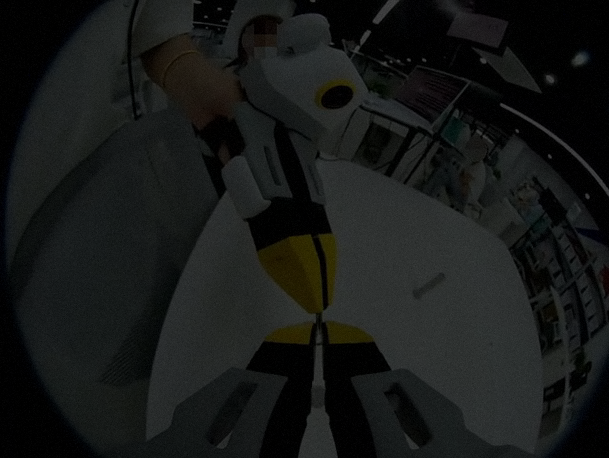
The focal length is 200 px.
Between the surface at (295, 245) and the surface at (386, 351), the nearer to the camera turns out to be the surface at (295, 245).
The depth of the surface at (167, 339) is 0.144 metres.
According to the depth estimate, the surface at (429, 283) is 0.266 metres from the camera.
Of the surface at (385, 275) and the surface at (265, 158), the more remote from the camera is the surface at (385, 275).
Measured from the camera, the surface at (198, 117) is 0.110 metres away.
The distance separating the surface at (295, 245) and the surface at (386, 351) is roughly 0.213 metres.
